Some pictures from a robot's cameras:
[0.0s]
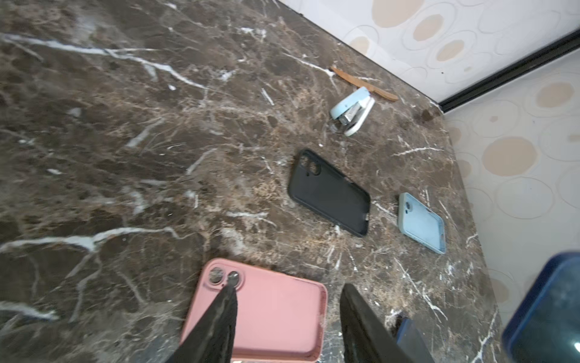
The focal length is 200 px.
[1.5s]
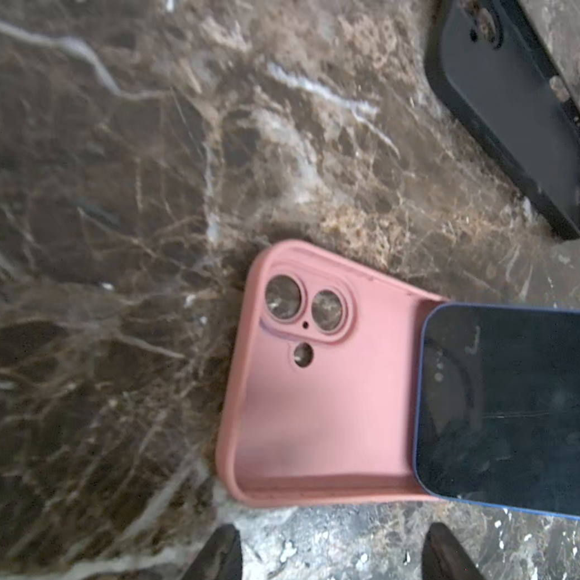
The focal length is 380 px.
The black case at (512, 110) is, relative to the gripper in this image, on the right.
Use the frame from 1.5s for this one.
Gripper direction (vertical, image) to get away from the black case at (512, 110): down.
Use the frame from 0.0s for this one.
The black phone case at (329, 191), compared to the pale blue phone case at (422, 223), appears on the left side in the image.
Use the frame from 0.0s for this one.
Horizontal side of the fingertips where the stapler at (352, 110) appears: right
